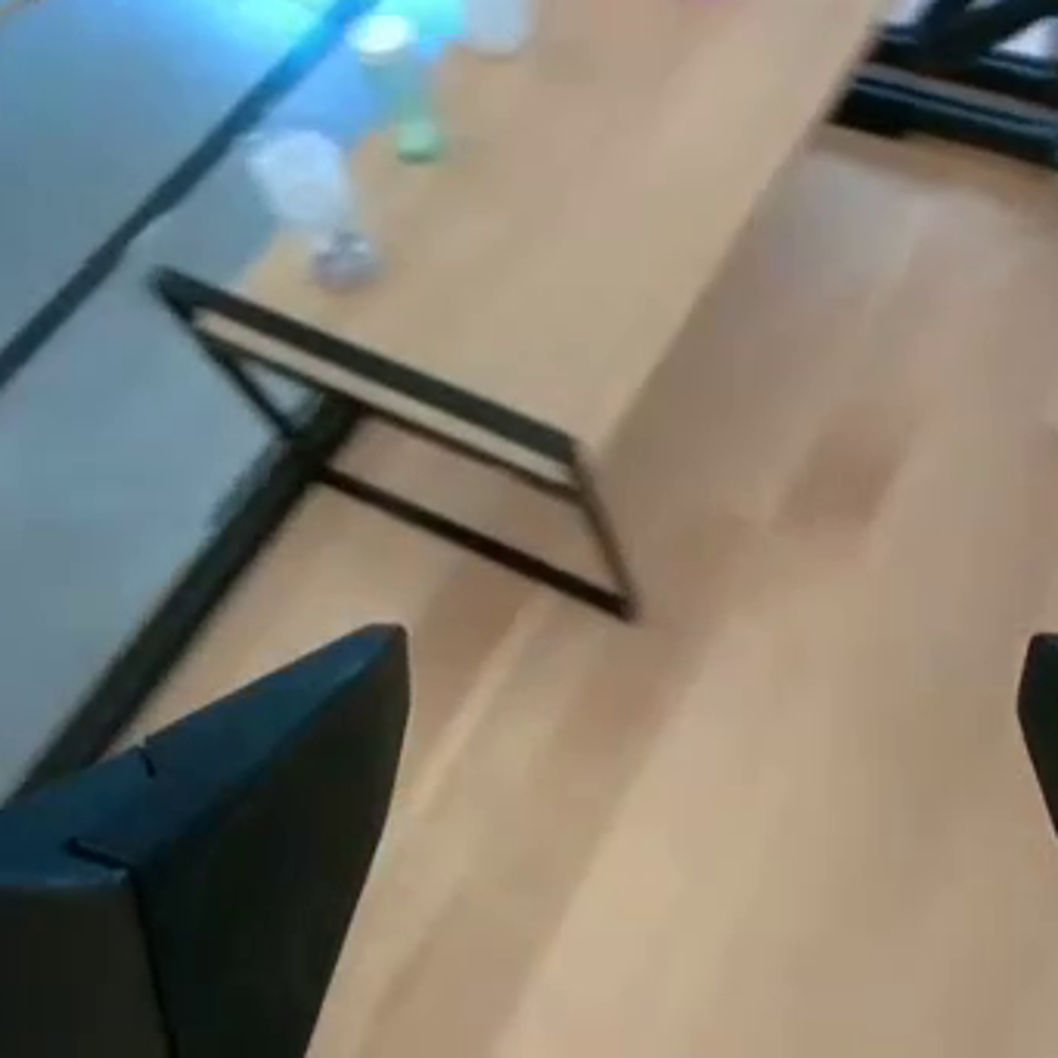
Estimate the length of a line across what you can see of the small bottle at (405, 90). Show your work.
Real span ≈ 6.6 cm
Opposite edges: (374, 15), (433, 155)
Span in pixels = √((433 − 374)² + (155 − 15)²) = 152 px
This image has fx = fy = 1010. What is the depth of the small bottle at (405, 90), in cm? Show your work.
Distance = focal length × real span ÷ span in pixels = 1010 × 6.6 ÷ 152 = 43.9 cm
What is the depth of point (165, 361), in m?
1.766
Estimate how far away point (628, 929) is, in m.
0.434
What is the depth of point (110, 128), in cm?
211.8
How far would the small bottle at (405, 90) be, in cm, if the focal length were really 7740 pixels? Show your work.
Distance = focal length × real span ÷ span in pixels = 7740 × 6.6 ÷ 152 = 336.1 cm
